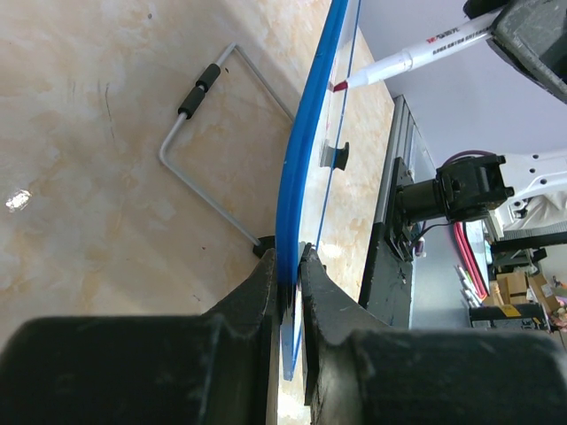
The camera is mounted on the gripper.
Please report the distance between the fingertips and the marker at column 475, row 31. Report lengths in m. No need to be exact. 0.13
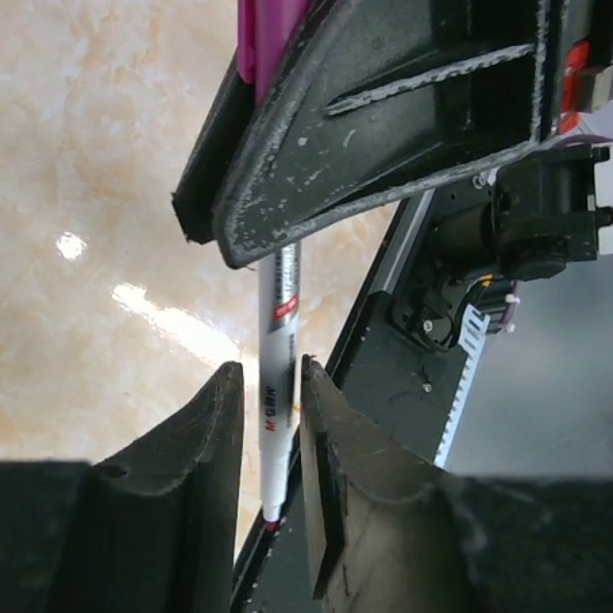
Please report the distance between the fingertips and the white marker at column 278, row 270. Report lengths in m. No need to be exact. 0.03
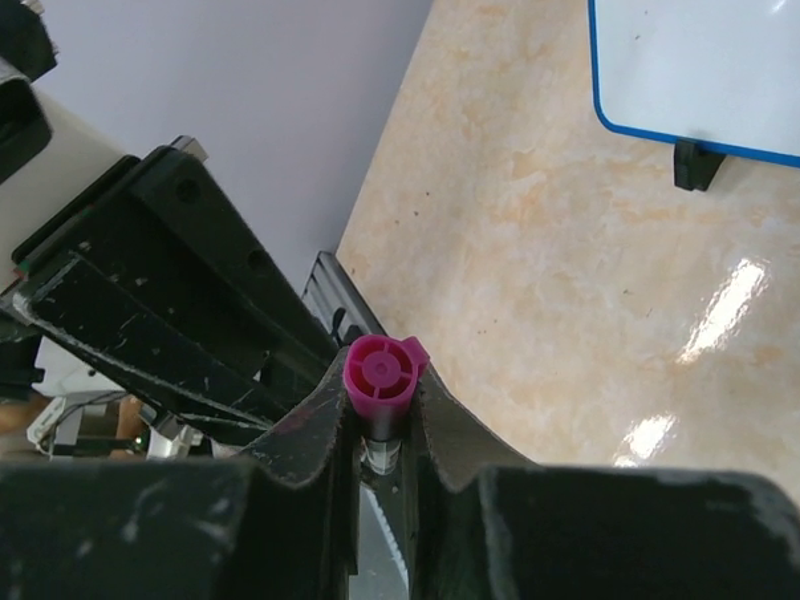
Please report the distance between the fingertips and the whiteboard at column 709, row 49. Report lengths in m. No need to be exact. 0.26
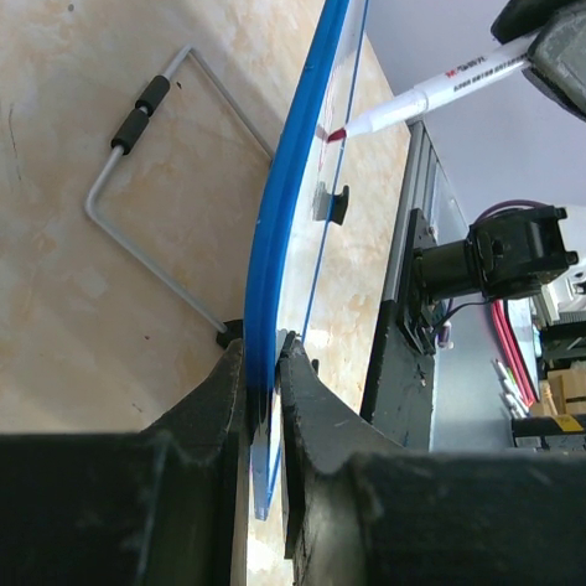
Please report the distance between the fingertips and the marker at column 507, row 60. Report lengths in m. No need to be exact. 0.13
